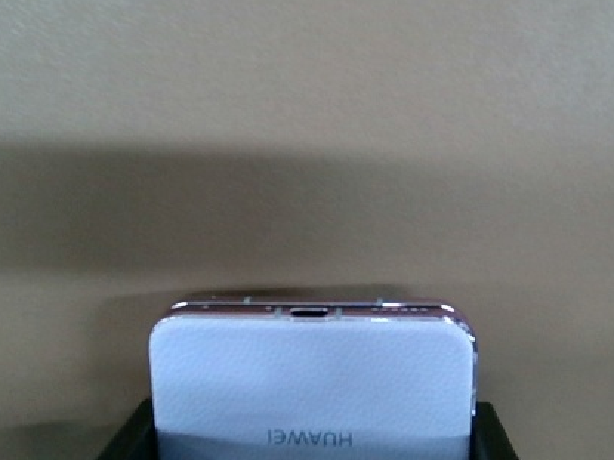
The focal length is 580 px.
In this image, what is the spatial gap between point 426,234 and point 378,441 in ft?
0.193

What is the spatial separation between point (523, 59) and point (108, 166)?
0.112 metres

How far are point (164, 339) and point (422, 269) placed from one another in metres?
0.073

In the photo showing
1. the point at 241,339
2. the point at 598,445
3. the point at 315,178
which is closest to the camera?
the point at 241,339

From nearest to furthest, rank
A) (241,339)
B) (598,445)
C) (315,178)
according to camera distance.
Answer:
1. (241,339)
2. (315,178)
3. (598,445)

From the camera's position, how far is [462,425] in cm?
12.8

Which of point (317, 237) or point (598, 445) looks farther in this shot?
point (598, 445)

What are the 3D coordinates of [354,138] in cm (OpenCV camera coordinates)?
(1.3, -2.4, 15.1)

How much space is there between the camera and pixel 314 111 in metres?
0.147

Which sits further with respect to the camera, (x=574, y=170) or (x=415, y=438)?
(x=574, y=170)

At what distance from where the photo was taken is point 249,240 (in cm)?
15.0

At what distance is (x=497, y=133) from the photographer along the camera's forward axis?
0.157 m

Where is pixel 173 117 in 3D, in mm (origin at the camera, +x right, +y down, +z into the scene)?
(-31, -27, 137)

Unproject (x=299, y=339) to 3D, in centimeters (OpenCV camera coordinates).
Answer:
(-0.1, 2.4, 12.7)

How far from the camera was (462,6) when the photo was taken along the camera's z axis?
5.79 inches

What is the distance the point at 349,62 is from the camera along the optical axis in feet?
0.472

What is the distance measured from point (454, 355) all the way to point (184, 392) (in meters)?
0.061

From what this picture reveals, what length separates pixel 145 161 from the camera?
13.8 cm

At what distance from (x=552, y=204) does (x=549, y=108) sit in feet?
0.093

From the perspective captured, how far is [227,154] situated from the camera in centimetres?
14.2

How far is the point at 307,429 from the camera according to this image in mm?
131

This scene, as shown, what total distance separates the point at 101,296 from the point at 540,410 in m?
0.137
